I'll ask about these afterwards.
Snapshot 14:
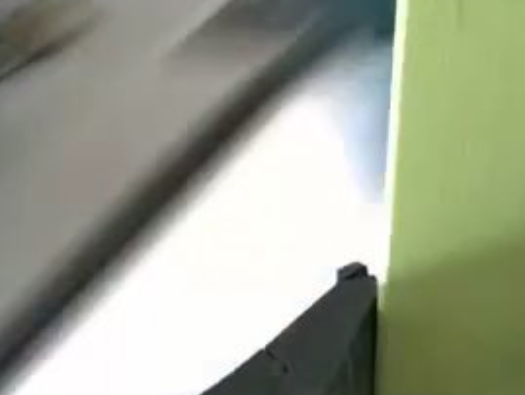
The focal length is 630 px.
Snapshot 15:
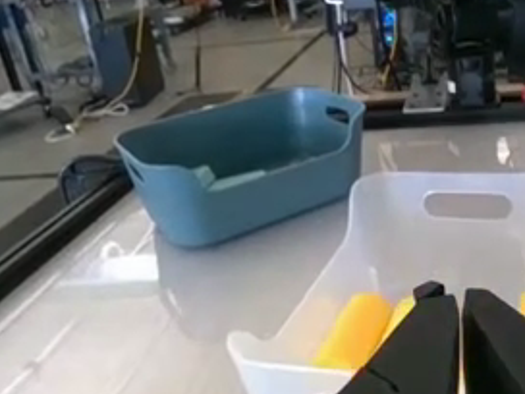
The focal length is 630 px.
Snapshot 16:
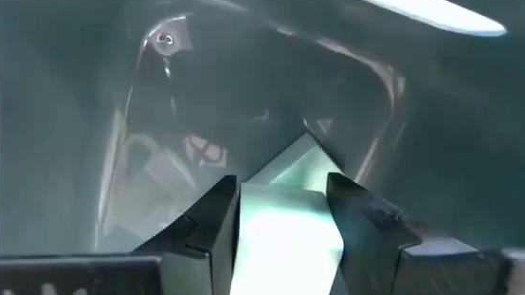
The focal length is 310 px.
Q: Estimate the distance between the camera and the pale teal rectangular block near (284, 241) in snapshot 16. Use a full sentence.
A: As far as I can tell, the pale teal rectangular block near (284, 241) in snapshot 16 is 84 millimeters from the camera.
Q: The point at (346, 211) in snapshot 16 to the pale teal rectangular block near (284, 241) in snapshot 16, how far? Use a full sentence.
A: The straight-line distance between the point at (346, 211) in snapshot 16 and the pale teal rectangular block near (284, 241) in snapshot 16 is 19 millimeters.
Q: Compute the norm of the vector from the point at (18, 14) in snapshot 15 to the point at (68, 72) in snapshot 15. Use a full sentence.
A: The point at (68, 72) in snapshot 15 lies at a distance from the point at (18, 14) in snapshot 15 of about 436 millimeters.
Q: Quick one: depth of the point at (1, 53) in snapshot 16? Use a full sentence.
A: The distance from the camera to the point at (1, 53) in snapshot 16 is 109 millimeters.
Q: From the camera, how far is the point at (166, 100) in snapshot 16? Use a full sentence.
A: The camera sees the point at (166, 100) in snapshot 16 at a depth of 121 millimeters.
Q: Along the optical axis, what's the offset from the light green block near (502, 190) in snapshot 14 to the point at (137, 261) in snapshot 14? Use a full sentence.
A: Relative to the camera, the point at (137, 261) in snapshot 14 is deeper than the light green block near (502, 190) in snapshot 14 by 352 millimeters.
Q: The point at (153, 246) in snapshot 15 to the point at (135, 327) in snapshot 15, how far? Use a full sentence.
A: The point at (153, 246) in snapshot 15 and the point at (135, 327) in snapshot 15 are 108 millimeters apart.
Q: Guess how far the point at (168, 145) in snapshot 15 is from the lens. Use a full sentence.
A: The point at (168, 145) in snapshot 15 has a depth from the camera of 629 millimeters.
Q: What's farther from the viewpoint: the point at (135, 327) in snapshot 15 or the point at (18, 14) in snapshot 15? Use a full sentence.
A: From the camera's viewpoint, the farther of the point at (135, 327) in snapshot 15 and the point at (18, 14) in snapshot 15 is the point at (18, 14) in snapshot 15.
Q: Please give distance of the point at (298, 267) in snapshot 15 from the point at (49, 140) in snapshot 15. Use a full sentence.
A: As the crow flies, the point at (298, 267) in snapshot 15 to the point at (49, 140) in snapshot 15 is 3313 millimeters.
